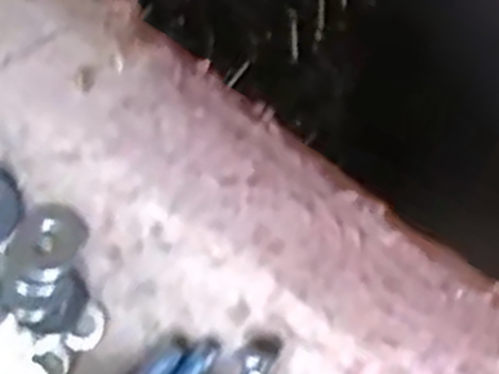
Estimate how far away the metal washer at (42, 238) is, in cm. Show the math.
Opposite edges: (68, 207), (25, 278)
Real size ~ 2.6 cm
Size in pixels = sqrt((68 - 25)**2 + (278 - 207)**2) = 83 px
Focal length ~ 950 px
Depth = focal length * real size / size in pixels = 950 * 2.6 / 83 = 29.8 cm
